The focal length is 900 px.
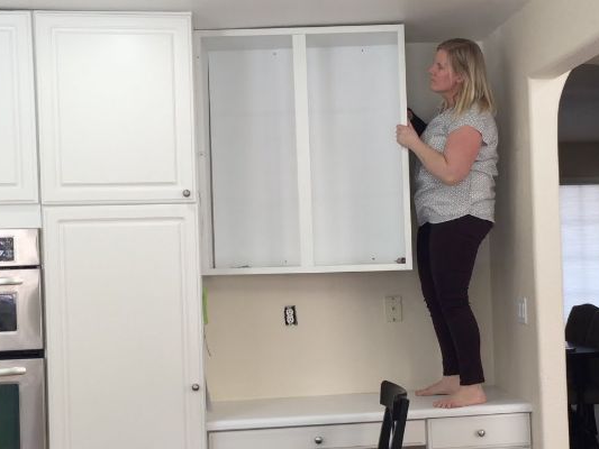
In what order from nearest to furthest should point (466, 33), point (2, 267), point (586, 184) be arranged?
point (2, 267) < point (466, 33) < point (586, 184)

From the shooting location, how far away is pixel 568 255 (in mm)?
8411

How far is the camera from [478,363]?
332 cm

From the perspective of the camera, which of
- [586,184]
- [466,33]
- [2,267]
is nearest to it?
[2,267]

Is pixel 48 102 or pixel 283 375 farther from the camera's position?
pixel 283 375

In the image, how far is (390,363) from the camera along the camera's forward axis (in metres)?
3.76

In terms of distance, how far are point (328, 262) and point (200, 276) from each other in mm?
578

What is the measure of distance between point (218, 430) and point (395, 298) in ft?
3.20

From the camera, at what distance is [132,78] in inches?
124

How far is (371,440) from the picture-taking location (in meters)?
3.26

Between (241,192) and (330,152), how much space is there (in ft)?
1.28

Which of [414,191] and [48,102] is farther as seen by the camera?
[414,191]

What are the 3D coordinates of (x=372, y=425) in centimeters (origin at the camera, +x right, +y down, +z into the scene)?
(27, 74, 327)

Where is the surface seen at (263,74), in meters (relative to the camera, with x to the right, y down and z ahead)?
(-0.14, -0.59, 3.55)

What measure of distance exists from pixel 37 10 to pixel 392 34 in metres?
1.31

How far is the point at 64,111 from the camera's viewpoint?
3135 millimetres

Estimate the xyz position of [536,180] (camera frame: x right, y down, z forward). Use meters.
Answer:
(0.85, -0.16, 3.20)

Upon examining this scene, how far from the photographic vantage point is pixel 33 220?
311cm

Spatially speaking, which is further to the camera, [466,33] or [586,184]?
[586,184]

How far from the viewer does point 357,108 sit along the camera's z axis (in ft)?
11.6

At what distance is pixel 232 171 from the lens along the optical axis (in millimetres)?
3555

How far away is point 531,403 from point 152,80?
5.95ft

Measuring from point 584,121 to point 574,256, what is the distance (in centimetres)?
146
